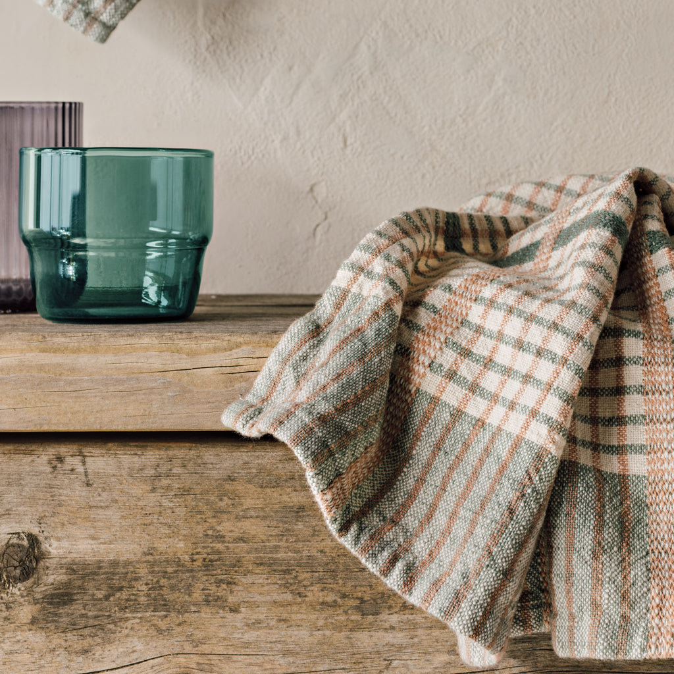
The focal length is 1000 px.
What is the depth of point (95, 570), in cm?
42.0
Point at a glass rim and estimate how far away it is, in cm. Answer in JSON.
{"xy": [118, 151], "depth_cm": 43.6}
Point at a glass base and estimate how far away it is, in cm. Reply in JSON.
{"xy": [122, 306], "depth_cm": 44.6}
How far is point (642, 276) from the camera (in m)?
0.400
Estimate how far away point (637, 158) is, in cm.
56.8
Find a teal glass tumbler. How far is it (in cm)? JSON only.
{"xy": [114, 230], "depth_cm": 44.3}
